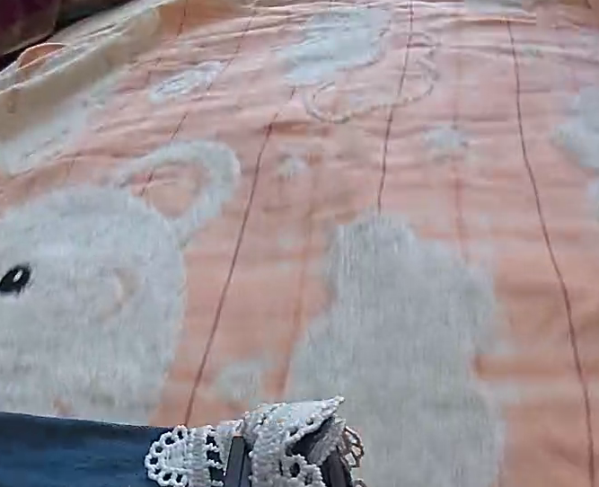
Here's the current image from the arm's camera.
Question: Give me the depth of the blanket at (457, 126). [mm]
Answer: Approximately 320 mm.

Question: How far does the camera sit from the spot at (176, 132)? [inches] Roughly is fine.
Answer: It's 16 in away.

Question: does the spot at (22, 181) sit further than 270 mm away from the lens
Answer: yes

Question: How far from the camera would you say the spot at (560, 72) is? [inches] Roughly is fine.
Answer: Approximately 14 in.

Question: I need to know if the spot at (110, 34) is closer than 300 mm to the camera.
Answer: no

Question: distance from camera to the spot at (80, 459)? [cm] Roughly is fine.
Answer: Approximately 15 cm.

